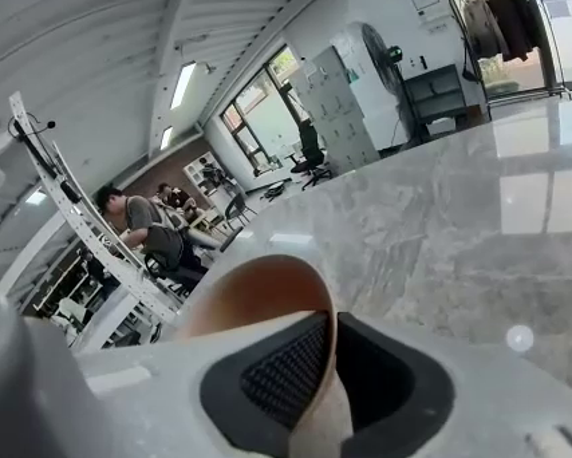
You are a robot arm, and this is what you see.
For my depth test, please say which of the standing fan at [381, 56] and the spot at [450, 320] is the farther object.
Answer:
standing fan at [381, 56]
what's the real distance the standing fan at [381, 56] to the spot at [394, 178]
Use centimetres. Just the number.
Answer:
214.7
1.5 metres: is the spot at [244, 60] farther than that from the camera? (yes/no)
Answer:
Yes
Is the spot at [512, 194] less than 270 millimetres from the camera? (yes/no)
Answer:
Yes
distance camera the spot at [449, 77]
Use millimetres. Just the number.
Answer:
1513
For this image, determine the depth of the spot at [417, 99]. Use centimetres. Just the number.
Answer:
197.0
